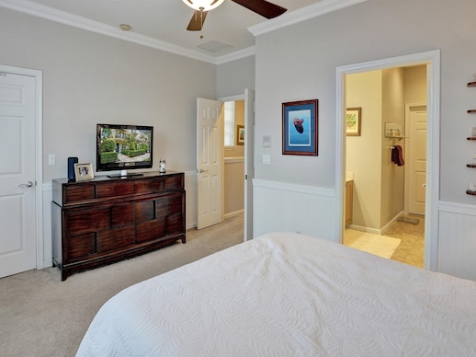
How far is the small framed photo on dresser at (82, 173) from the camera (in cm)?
321.7
